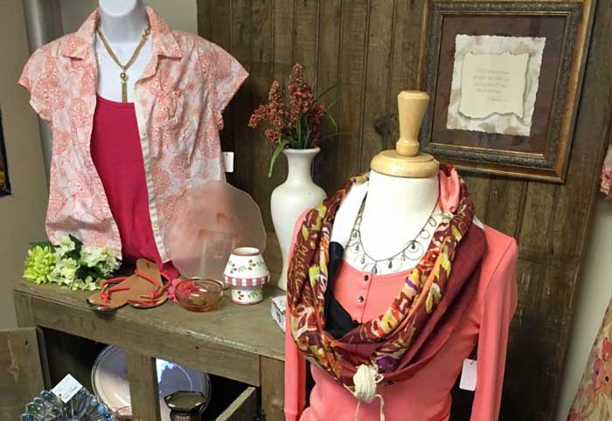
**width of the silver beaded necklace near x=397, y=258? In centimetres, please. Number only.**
14.7

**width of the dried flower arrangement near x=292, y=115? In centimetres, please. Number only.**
18.8

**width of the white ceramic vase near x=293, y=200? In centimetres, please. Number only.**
10.2

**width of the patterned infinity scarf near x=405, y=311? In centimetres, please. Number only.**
35.6

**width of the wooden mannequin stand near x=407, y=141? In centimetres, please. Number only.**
11.0

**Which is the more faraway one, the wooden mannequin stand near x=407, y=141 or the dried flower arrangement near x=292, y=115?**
dried flower arrangement

